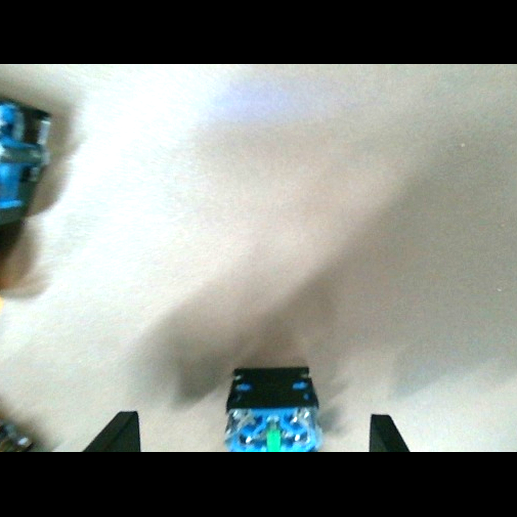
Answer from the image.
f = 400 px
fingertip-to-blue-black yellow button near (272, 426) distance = 2 centimeters
